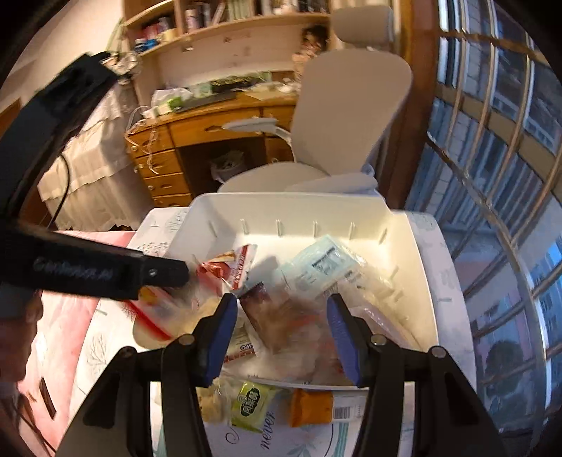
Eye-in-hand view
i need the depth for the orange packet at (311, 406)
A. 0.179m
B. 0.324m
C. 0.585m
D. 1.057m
A
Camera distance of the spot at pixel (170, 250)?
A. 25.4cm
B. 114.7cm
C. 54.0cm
A
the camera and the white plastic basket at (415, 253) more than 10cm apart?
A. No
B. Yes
B
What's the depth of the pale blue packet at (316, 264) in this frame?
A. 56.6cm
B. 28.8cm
B
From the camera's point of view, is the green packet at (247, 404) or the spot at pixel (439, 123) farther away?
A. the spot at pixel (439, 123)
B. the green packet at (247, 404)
A
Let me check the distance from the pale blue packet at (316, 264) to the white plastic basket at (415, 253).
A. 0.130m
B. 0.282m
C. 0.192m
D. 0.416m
A
